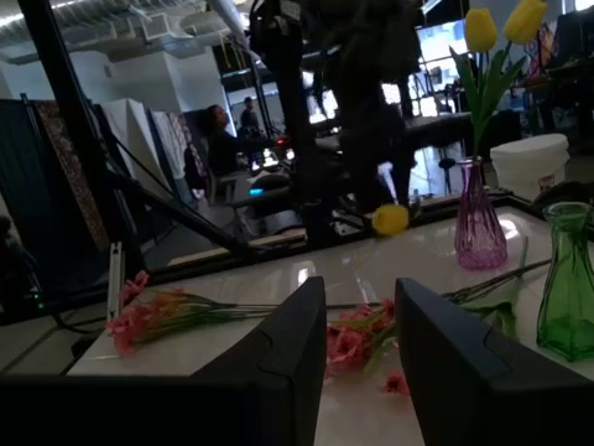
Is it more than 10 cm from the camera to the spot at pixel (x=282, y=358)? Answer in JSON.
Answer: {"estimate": false}
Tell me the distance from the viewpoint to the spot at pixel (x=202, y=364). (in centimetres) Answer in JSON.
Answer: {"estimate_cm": 47.5}
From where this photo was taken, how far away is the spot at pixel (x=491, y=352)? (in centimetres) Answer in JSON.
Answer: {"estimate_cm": 6.4}
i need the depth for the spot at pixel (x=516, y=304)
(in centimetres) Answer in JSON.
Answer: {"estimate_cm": 42.7}
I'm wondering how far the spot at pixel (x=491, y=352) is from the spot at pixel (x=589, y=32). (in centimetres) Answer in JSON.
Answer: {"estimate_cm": 556.1}
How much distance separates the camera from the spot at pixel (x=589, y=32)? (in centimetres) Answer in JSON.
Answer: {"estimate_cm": 415.6}
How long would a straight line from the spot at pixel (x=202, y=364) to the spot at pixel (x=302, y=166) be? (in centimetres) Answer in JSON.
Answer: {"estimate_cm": 37.5}
